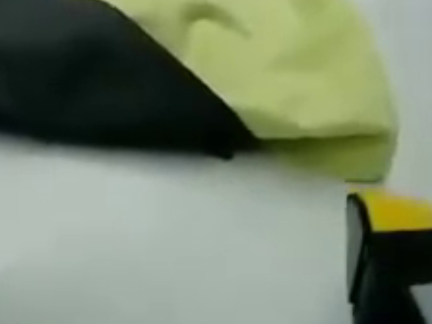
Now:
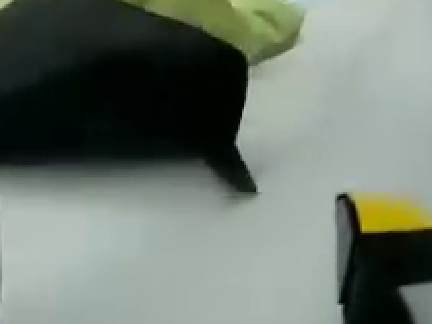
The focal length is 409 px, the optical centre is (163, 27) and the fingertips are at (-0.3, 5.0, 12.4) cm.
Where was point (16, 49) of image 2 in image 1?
[45, 18]
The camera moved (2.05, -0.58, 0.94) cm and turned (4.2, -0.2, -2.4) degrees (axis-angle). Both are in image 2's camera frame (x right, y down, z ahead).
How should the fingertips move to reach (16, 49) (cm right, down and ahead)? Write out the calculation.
Match in image 1: (45, 18)
Lens distortion: too large to triangulate
Depth ≈ 18.9 cm
Right of the camera ≈ -7.1 cm
Down from the camera ≈ 1.1 cm
Offset = (right, down, depth) - fingertips = (-7.1, 1.1, 18.9) - (-0.3, 5.0, 12.4) = (-6.8, -3.9, 6.5) cm
Is that point where the fingertips would close? no
